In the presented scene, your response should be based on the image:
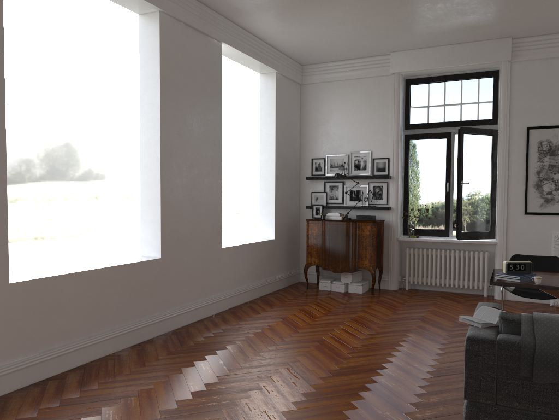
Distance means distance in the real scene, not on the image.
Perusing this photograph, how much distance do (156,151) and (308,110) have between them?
161 inches

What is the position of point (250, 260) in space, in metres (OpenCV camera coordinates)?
(-0.45, 0.60, 7.41)

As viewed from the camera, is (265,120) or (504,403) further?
(265,120)

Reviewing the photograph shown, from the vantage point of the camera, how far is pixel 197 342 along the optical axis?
5.26 meters

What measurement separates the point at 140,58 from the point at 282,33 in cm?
245

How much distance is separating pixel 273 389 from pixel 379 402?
2.81 feet

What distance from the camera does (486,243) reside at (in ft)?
25.0

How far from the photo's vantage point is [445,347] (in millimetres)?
5126

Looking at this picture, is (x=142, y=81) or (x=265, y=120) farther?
(x=265, y=120)

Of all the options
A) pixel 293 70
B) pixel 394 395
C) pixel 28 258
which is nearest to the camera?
pixel 394 395

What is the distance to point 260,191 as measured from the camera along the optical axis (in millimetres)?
8237

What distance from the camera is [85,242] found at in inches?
824

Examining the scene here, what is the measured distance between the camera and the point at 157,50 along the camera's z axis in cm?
544

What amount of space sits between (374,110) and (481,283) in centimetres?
337

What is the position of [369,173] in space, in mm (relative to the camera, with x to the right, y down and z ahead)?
(1566, -812, 8387)

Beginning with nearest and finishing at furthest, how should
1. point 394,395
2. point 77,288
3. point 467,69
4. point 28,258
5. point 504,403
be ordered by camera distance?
point 504,403 → point 394,395 → point 77,288 → point 467,69 → point 28,258

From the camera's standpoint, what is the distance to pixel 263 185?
8.21 metres

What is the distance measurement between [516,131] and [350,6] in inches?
130

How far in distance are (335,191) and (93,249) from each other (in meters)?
12.5

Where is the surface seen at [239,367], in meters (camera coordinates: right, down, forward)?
(-0.37, 1.36, 4.49)

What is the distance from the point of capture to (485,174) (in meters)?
7.70

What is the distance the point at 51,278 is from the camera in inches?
167

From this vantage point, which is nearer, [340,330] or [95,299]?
[95,299]
